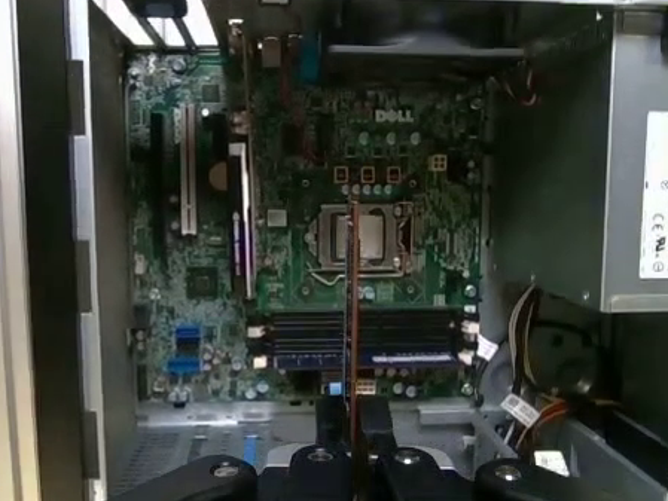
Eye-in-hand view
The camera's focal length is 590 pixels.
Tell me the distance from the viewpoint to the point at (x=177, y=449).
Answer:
381 millimetres
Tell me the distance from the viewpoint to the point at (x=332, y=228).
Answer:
408 millimetres
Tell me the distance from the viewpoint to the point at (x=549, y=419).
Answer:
411 millimetres
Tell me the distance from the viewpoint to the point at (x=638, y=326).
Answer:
418 millimetres
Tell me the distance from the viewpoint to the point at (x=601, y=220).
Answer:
285 millimetres
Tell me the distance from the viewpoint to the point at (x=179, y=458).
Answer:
368 millimetres
